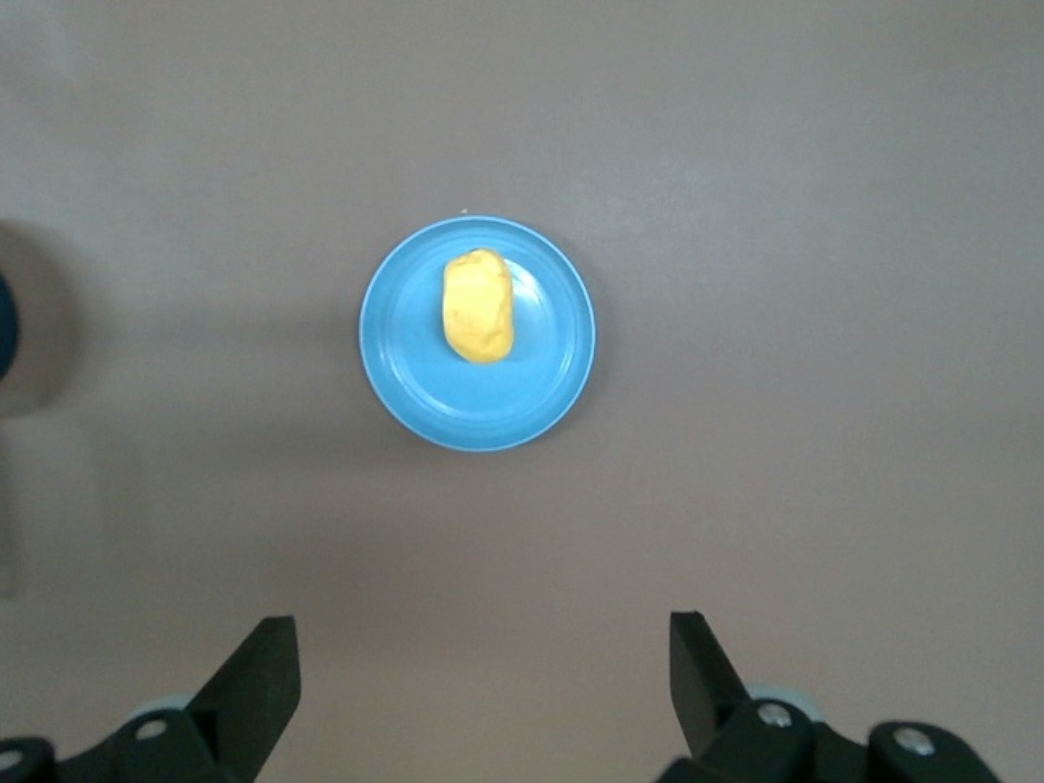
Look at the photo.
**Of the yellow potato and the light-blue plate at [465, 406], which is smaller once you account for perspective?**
yellow potato

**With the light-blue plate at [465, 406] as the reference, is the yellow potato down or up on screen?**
up

